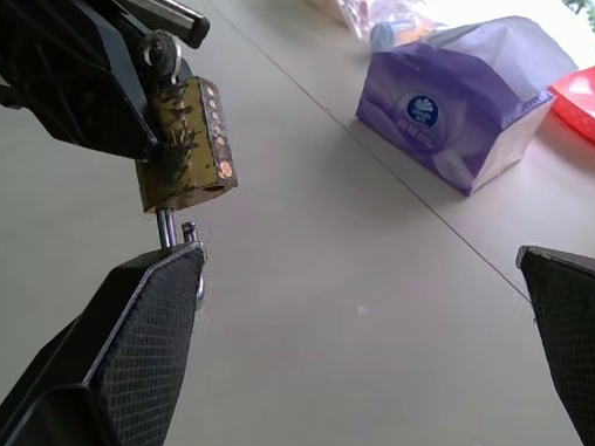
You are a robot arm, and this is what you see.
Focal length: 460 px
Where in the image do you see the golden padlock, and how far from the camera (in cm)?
(x=191, y=145), 11.5 cm
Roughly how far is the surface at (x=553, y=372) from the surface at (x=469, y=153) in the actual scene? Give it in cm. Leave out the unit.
25.2
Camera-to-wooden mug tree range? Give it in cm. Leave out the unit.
Not in view
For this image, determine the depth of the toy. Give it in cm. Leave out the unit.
No toy in view
